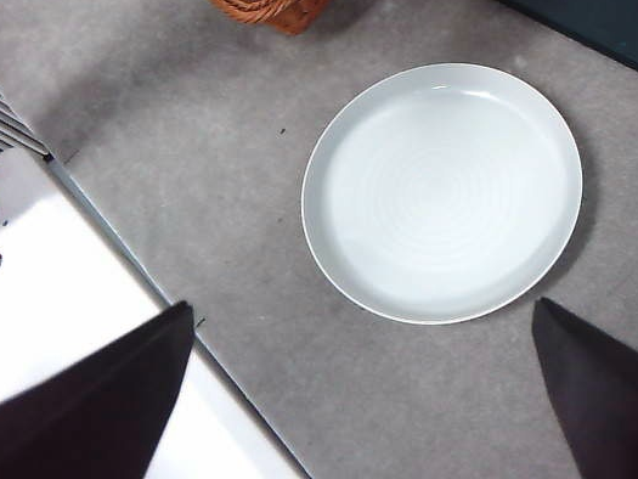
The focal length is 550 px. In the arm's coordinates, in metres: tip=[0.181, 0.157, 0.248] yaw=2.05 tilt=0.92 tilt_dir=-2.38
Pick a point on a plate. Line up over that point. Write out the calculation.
Plate: pixel (442, 193)
Going straight down, the gripper lands at: (498, 419)
Offset right in the image ≈ -0.020 m
Offset up in the image ≈ 0.140 m
Image right, in the arm's axes = (cos(yaw), sin(yaw)) = (cos(2.05), sin(2.05)) = (-0.461, 0.887)
Image up, in the arm's axes = (-sin(yaw), cos(yaw)) = (-0.887, -0.461)
Move = offset right * image right + offset up * image up = -0.020 * (-0.461, 0.887) + 0.140 * (-0.887, -0.461) = (-0.115, -0.082) m
New position = tip + move = (0.181, 0.157) + (-0.115, -0.082) = (0.066, 0.075) m
Distance to move = sqrt((-0.115)^2 + (-0.082)^2) = 0.141 m
Already lined up (within 0.02 m)? 0.141 >= 0.02, so no
